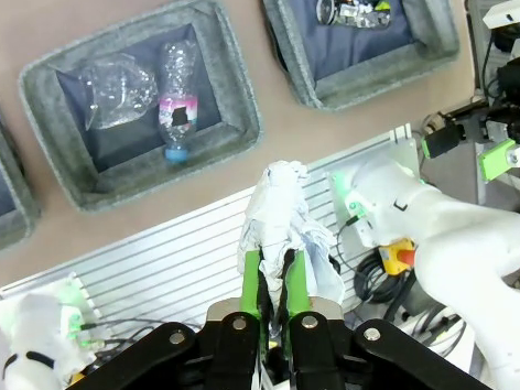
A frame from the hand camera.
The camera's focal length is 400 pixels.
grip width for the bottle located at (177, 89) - 5.3 centimeters
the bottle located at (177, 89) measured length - 17.2 centimeters
